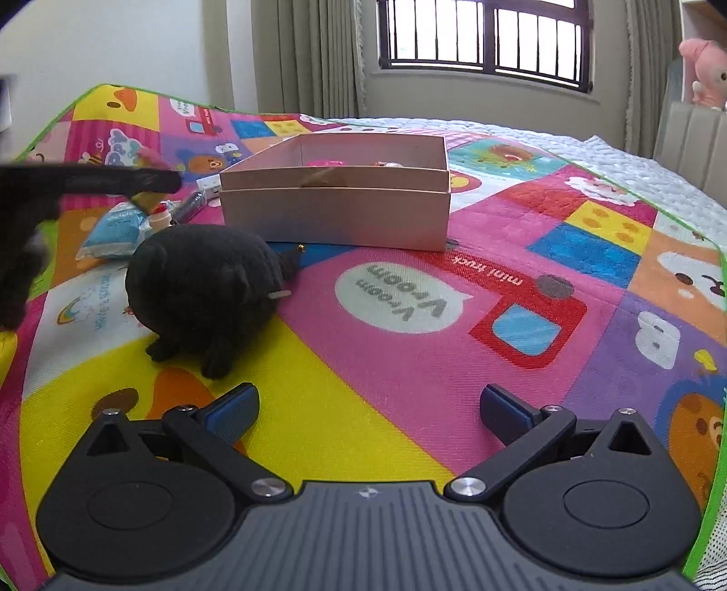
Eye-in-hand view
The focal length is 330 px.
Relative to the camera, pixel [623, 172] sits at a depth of 64 cm.
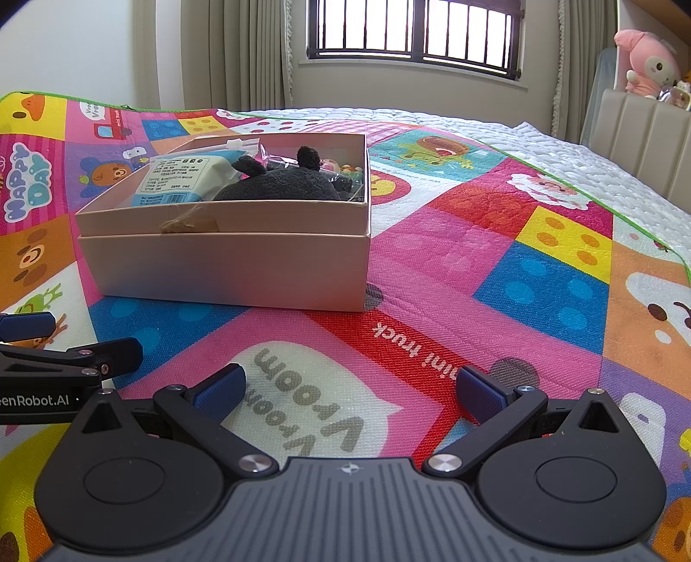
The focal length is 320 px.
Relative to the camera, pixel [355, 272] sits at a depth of 17 cm.
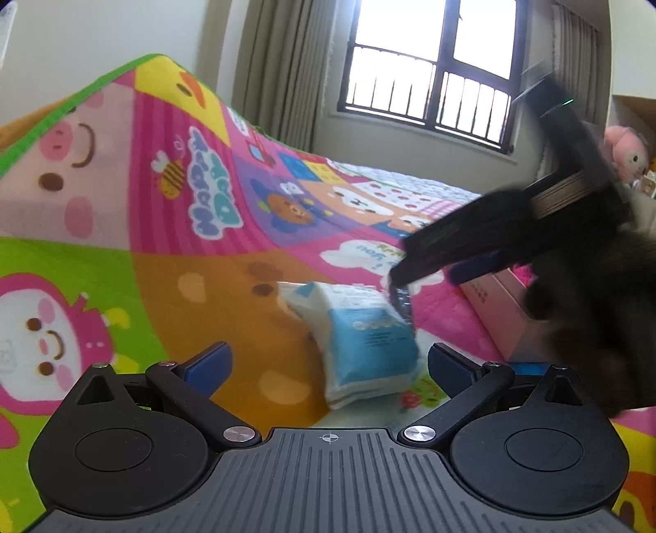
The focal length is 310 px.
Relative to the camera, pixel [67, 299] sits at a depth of 15 cm.
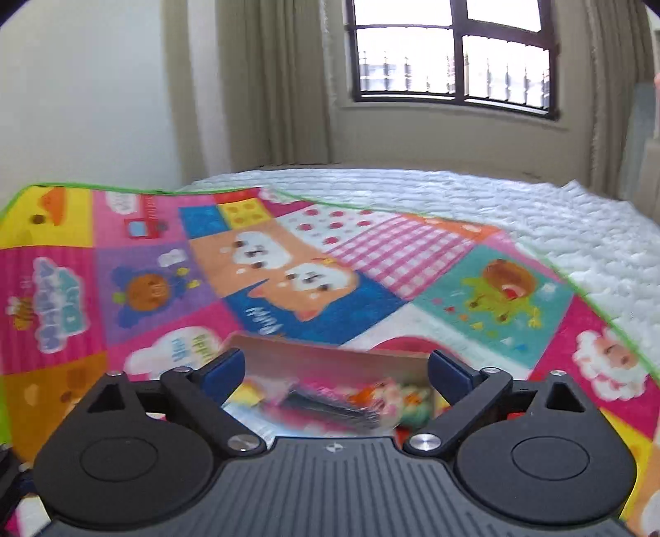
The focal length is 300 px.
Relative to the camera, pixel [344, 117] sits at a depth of 178 cm.
